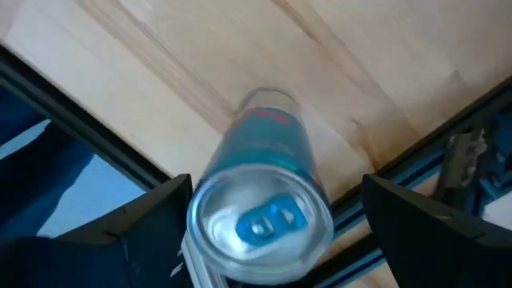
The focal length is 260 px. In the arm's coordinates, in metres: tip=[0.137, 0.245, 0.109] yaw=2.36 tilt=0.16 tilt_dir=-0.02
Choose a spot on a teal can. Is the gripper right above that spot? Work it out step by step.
Teal can: pixel (264, 196)
Where the gripper would land: (279, 188)
Offset right in the picture: about -0.005 m
Offset up in the picture: about 0.012 m (measured parallel to the ground, though from here the point appears below the landing spot)
Picture right, in the arm's axes = (cos(yaw), sin(yaw)) = (cos(2.36), sin(2.36)) = (-0.710, 0.704)
Picture up, in the arm's axes = (-sin(yaw), cos(yaw)) = (-0.704, -0.710)
Move = offset right * picture right + offset up * picture up = -0.005 * (-0.710, 0.704) + 0.012 * (-0.704, -0.710) = (-0.005, -0.012) m
Target = tip + move = (0.137, 0.245) + (-0.005, -0.012) = (0.132, 0.233) m
Length of the move = sqrt((-0.005)^2 + (-0.012)^2) = 0.013 m
Lined up (within 0.02 m)? 0.013 < 0.02, so yes
